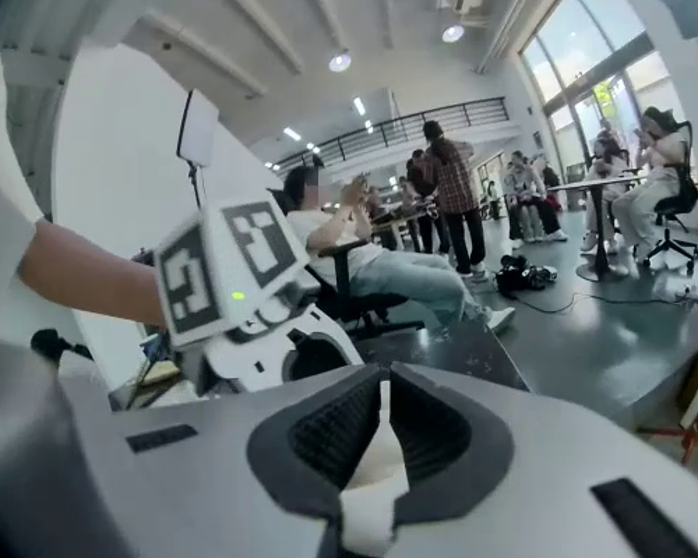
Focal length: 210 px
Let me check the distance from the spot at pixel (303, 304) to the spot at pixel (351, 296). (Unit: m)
The distance is about 0.87 meters.
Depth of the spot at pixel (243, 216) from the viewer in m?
Around 0.12 meters.
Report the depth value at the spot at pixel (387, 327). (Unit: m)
It's roughly 1.39 meters from the lens.
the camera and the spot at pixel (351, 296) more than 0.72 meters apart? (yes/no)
Yes
